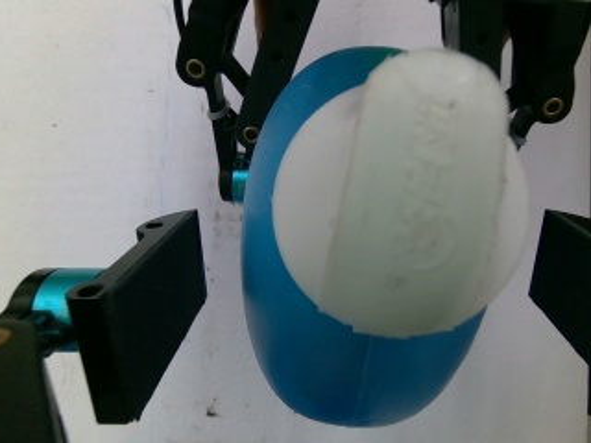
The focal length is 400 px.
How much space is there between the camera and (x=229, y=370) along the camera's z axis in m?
0.280

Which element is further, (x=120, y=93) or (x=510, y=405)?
(x=120, y=93)

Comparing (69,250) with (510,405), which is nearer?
(510,405)

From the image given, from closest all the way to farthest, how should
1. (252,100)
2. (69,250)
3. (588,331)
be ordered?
1. (588,331)
2. (252,100)
3. (69,250)

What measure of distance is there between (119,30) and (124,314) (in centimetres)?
28.9

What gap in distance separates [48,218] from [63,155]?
1.78 inches

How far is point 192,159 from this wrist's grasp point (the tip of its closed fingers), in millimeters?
205

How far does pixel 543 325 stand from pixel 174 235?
0.893ft

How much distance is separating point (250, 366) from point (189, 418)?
0.054 meters

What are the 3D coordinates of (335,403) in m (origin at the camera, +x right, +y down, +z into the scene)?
(0.010, 0.044, 0.096)

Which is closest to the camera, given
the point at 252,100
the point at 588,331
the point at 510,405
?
the point at 588,331

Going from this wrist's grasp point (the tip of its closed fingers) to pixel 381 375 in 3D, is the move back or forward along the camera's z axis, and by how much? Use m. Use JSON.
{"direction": "back", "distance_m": 0.021}

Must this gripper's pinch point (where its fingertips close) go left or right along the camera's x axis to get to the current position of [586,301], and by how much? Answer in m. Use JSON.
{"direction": "right", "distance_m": 0.042}

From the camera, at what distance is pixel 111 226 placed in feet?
0.956

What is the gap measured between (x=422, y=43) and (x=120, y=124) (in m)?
0.222

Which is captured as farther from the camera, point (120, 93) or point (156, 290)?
point (120, 93)

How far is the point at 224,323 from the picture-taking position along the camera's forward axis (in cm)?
28.2

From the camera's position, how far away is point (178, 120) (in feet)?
0.954

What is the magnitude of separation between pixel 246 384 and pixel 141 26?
26.4cm

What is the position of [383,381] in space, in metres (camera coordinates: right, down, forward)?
(0.021, 0.037, 0.092)

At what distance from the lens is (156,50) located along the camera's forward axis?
29.5cm

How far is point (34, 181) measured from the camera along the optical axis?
297 millimetres

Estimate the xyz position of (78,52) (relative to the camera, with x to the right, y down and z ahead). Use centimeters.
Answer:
(-15.4, -12.1, 29.9)

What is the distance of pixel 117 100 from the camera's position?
0.969ft

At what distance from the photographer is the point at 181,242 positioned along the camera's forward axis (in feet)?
0.316

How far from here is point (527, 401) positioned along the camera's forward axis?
0.860ft

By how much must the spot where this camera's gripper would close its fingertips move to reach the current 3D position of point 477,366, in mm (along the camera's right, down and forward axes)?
(106, 93, 154)
